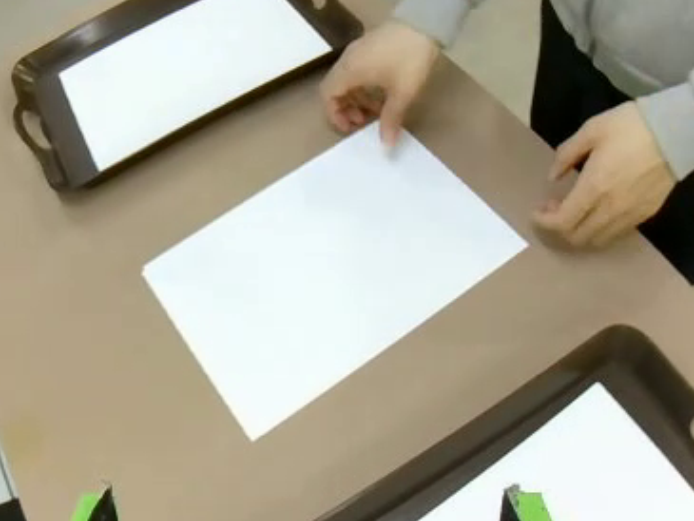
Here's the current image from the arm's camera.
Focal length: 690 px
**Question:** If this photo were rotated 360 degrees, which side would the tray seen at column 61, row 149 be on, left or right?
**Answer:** left

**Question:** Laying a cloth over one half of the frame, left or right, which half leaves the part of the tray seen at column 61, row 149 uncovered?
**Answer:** right

